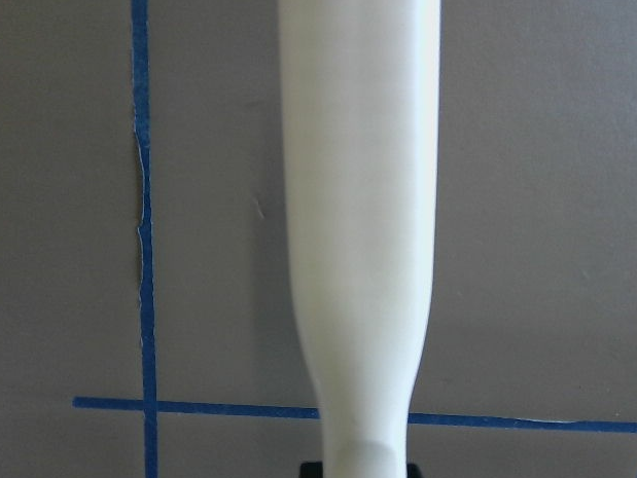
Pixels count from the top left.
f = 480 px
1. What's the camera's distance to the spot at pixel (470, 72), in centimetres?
It's roughly 30.0 centimetres from the lens.
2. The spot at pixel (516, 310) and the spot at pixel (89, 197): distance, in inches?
My estimate is 12.3 inches.
